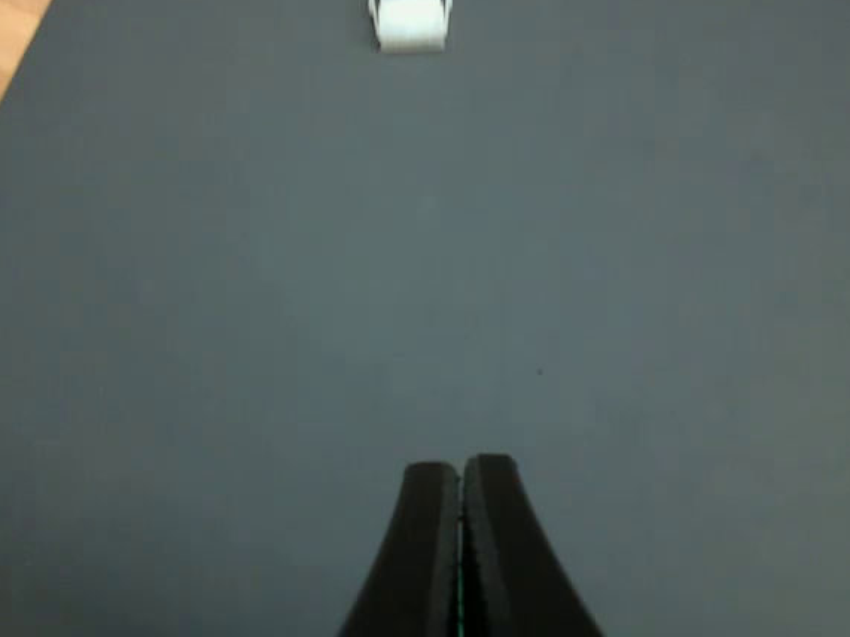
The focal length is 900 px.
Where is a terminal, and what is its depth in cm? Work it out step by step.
Position in the image: (411, 12)
Opposite edges: (370, 14), (450, 9)
Size in pixels = √((450 − 370)² + (14 − 9)²) = 80 px
Actual size ≈ 3.0 cm
Depth = focal length × actual size / size in pixels = 900 × 3.0 / 80 = 33.8 cm
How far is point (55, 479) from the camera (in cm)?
31.7
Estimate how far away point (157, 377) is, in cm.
32.3
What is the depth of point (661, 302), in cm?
32.6
